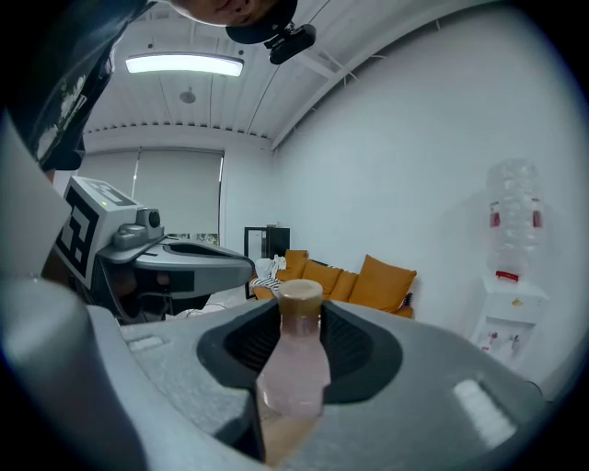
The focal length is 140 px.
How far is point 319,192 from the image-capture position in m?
1.770

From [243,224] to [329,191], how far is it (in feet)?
6.566

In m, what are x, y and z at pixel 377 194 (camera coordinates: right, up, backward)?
(0.700, 0.327, -1.078)

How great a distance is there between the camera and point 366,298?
90.5 centimetres

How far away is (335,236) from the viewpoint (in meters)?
1.538

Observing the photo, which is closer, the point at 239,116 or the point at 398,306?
the point at 398,306

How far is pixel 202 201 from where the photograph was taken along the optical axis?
8.409 feet

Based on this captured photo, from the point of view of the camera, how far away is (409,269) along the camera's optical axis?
2.742 ft

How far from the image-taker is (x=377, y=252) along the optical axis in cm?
108.5

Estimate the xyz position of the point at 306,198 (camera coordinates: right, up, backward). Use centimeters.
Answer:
(13.2, 51.3, -204.1)

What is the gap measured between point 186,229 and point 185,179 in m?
1.052

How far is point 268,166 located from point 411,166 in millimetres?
2921

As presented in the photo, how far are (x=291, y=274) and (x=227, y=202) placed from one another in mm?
2017

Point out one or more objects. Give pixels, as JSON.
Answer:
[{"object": "small container", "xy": [295, 369]}]

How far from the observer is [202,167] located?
247.8 cm

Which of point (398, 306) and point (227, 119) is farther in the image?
point (227, 119)

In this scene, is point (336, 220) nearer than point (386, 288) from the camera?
No

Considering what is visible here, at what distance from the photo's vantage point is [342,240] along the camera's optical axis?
1.439 m
